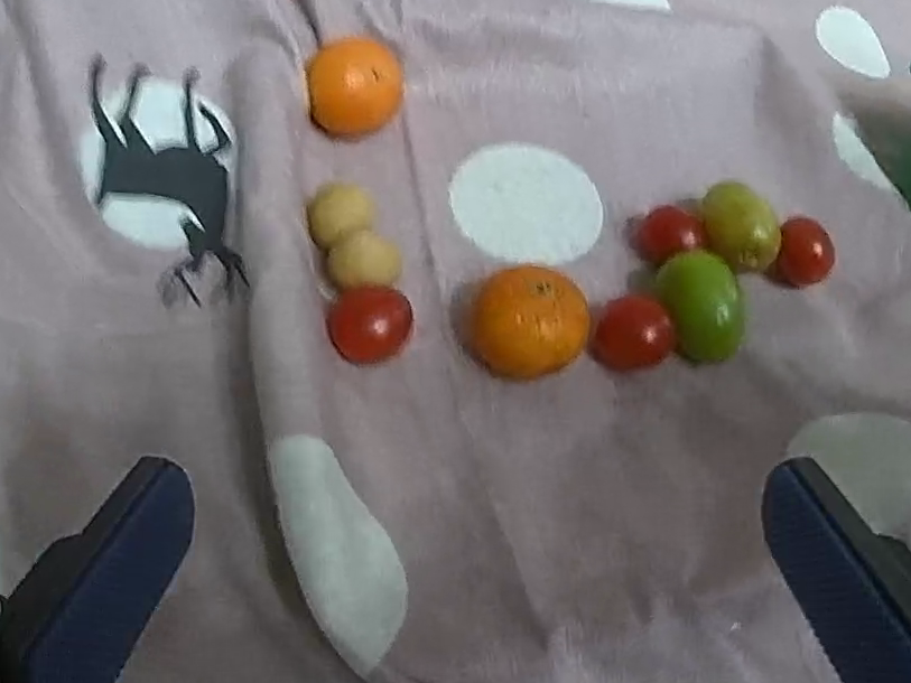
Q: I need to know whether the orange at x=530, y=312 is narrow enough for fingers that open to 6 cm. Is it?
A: yes
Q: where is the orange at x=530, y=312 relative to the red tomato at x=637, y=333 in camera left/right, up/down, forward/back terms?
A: left 3.9 cm, up 0.8 cm, back 1.4 cm
